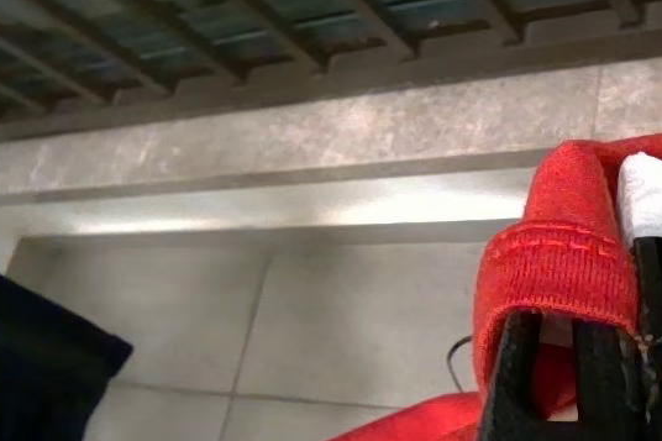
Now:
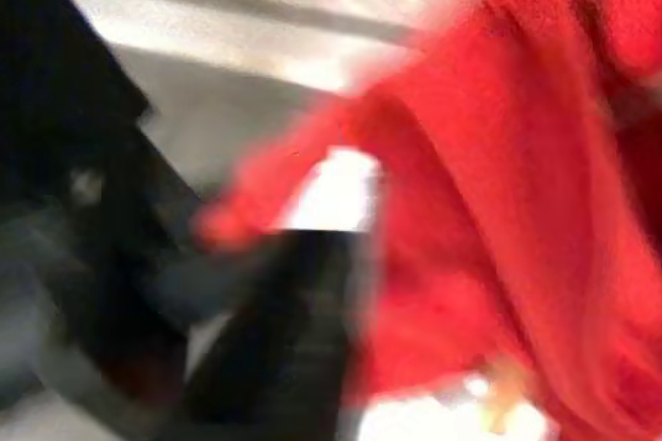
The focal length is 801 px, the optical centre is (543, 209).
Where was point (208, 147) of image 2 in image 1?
[284, 299]
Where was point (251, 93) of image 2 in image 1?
[304, 242]
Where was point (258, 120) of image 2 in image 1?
[320, 264]
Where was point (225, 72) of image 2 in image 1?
[281, 230]
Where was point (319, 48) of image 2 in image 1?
[341, 195]
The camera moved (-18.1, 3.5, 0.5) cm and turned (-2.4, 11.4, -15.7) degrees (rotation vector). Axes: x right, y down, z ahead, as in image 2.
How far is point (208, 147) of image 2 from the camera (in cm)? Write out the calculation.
Match in image 1: (284, 299)
Lens distortion: small
With the camera's turn undone = (284, 299) rotated by (2.4, -11.4, 15.7) degrees = (84, 169)
Shift in x = 84 − 208 = -124 px
Pixels from centre = 84 − 543 = -459 px
Depth = (focal length × move right − pixels from centre × move ahead) / shift = (801 × (-18.1) − (-459) × 0.5) / (-124) = (-14498.1 − (-229.5)) / (-124) = -14268.6 / (-124) = 115.1 cm
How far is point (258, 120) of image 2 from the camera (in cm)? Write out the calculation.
Match in image 1: (320, 264)
Lens distortion: small
With the camera's turn undone = (320, 264) rotated by (2.4, -11.4, 15.7) degrees = (135, 143)
Shift in x = 135 − 258 = -123 px
Pixels from centre = 135 − 543 = -408 px
Depth = (focal length × move right − pixels from centre × move ahead) / shift = (801 × (-18.1) − (-408) × 0.5) / (-123) = (-14498.1 − (-204)) / (-123) = -14294.1 / (-123) = 116.2 cm
